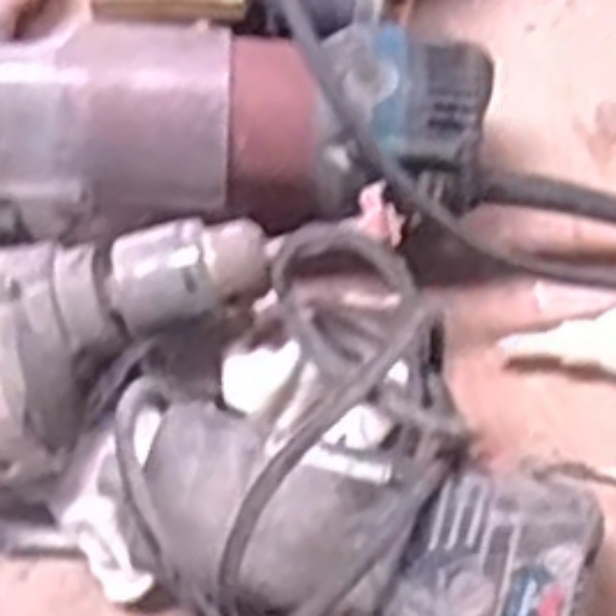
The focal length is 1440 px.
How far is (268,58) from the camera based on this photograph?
0.552 metres

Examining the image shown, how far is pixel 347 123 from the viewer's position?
21.04 inches

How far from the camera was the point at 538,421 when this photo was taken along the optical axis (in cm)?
58.3

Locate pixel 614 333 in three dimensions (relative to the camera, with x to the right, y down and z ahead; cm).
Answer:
(12.3, 1.0, 58.2)

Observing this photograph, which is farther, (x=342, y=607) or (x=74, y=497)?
(x=74, y=497)

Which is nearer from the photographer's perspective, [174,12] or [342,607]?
[342,607]

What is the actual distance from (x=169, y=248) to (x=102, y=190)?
42 millimetres

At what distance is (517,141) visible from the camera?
61.7 centimetres

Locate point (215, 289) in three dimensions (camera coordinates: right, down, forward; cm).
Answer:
(-3.4, -0.7, 53.5)

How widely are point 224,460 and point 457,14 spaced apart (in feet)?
0.798

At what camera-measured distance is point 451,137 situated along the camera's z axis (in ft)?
1.779

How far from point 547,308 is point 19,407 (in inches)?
8.71

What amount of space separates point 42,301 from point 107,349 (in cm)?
3.1

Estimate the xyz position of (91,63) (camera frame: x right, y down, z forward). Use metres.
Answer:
(-0.082, -0.092, 0.547)

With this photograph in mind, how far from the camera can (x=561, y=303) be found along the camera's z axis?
1.958 ft

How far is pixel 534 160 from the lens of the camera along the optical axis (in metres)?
0.614

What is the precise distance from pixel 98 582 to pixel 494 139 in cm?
24.7

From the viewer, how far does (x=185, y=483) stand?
50.5cm

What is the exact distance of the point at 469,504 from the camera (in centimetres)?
49.2

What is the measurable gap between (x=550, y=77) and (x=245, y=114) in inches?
6.06
